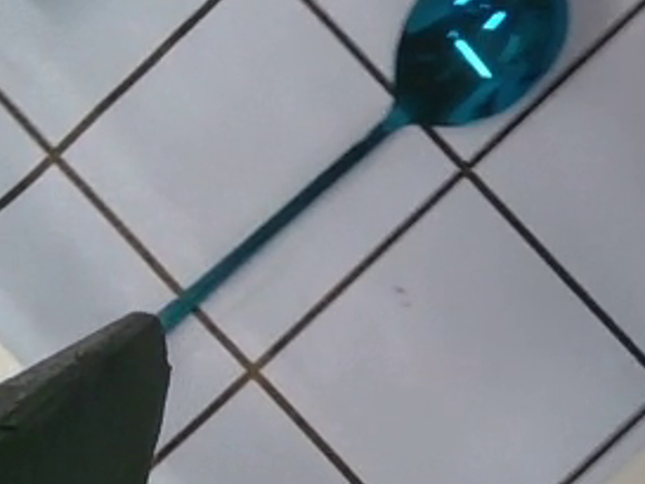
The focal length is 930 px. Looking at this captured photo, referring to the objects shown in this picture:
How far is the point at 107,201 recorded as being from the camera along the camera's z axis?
27.0cm

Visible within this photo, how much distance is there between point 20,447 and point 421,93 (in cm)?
16.1

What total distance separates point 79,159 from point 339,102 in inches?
2.96

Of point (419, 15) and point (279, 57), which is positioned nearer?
point (419, 15)

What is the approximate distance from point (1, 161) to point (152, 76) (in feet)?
0.162

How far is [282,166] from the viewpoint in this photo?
26.2cm

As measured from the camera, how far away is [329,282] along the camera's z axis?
0.855 ft

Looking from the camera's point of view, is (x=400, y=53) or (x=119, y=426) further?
(x=400, y=53)

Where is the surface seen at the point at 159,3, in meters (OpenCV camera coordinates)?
(-0.045, -0.067, 0.266)

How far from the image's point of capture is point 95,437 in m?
0.124

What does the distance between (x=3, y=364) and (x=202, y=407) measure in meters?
0.058

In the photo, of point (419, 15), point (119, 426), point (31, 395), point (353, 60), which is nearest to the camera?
point (31, 395)

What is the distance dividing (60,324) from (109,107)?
0.206 feet

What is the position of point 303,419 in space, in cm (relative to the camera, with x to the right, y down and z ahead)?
(-0.5, 5.0, 26.3)

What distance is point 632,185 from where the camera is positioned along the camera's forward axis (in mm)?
246

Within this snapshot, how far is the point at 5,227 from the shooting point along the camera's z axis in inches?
10.80

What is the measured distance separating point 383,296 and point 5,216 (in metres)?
0.109

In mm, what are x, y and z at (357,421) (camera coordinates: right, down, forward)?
(11, 50, 261)

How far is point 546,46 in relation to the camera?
22.4 cm

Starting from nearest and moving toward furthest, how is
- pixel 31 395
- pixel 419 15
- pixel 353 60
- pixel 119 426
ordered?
pixel 31 395 < pixel 119 426 < pixel 419 15 < pixel 353 60

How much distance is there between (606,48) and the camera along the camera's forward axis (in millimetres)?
246

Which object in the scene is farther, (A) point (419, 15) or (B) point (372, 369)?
(B) point (372, 369)

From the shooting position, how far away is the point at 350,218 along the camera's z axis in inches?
10.20
